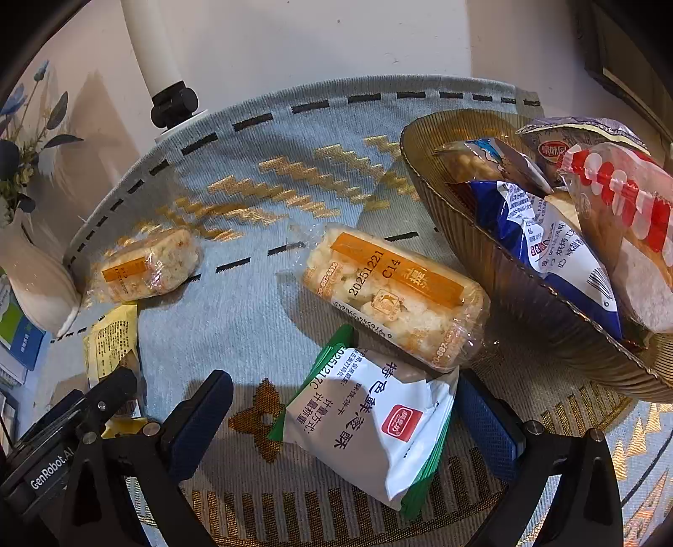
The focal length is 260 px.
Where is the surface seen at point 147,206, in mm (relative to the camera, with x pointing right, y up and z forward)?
(-166, 80, 171)

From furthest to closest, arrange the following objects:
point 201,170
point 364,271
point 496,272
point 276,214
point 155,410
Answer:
1. point 276,214
2. point 201,170
3. point 155,410
4. point 364,271
5. point 496,272

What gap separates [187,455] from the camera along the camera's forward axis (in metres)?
0.06

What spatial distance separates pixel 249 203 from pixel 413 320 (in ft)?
0.51

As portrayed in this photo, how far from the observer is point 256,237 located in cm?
17.5

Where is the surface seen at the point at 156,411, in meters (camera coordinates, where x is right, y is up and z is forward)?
(-0.111, -0.070, 0.119)

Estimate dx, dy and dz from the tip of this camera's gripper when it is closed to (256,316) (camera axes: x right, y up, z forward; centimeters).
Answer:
(-4.6, 2.6, 1.0)

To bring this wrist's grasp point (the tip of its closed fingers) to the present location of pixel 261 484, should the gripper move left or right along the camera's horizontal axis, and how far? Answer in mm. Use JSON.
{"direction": "left", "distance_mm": 36}

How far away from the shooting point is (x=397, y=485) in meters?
0.08

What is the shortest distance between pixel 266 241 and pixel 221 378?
0.338ft

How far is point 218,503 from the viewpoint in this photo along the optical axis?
0.285ft

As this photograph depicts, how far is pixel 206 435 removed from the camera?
0.08m

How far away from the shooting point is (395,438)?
0.08 m

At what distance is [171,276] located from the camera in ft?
0.45

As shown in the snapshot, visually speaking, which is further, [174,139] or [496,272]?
[174,139]

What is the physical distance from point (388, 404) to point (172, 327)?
0.14 metres

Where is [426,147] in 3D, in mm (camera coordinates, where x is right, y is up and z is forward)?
(60, 103, 148)

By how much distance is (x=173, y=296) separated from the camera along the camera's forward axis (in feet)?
0.51

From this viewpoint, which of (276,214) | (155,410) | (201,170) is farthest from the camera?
(276,214)

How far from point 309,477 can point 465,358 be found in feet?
0.27

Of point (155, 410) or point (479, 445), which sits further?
point (155, 410)

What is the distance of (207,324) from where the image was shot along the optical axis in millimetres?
139

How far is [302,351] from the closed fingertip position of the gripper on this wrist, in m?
0.02

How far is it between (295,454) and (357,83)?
0.734ft

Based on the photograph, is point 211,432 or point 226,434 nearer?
point 211,432

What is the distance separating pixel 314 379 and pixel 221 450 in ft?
0.21

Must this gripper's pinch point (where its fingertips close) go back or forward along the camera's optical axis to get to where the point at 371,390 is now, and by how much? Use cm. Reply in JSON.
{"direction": "back", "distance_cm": 3.2}
